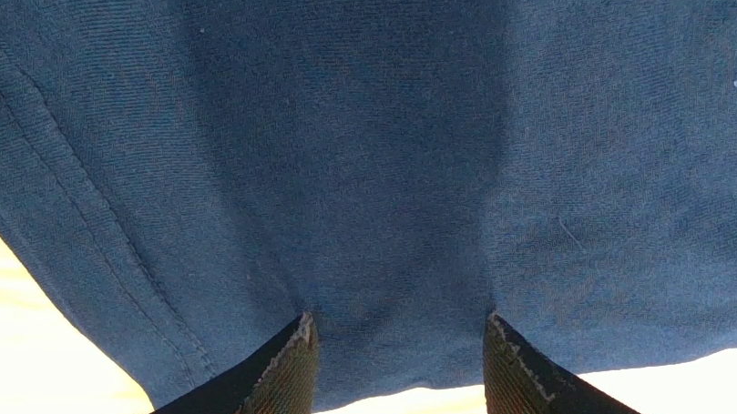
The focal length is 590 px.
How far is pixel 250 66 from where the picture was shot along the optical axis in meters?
0.109

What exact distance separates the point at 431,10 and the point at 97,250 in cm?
9.1

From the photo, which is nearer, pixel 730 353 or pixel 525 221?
pixel 525 221

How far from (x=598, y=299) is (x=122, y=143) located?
0.370 ft

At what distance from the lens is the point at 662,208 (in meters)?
0.125

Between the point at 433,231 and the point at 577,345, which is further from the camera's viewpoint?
the point at 577,345

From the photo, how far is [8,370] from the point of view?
16.6cm

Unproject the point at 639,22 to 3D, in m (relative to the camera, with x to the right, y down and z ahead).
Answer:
(0.047, -0.032, 0.102)

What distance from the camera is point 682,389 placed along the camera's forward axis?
0.166 metres

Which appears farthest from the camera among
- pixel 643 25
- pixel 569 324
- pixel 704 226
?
pixel 569 324

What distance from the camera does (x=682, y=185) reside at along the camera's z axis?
12.1 cm

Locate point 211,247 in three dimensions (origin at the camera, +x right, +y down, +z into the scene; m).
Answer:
(-0.035, 0.009, 0.136)

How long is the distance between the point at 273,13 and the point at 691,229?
0.324ft

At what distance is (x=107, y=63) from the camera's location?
10.9 centimetres

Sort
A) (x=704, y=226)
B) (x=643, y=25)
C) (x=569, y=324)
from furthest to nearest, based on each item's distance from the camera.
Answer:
(x=569, y=324) > (x=704, y=226) > (x=643, y=25)

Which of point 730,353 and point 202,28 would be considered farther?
point 730,353

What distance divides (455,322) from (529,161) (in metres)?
0.049

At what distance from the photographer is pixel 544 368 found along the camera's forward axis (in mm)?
104

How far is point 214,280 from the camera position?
0.142 metres

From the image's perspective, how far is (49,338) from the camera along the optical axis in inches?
6.21

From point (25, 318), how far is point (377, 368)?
0.299 feet

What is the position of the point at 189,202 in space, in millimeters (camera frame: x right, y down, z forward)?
(-38, -1, 128)

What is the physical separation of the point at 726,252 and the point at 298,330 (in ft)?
0.324
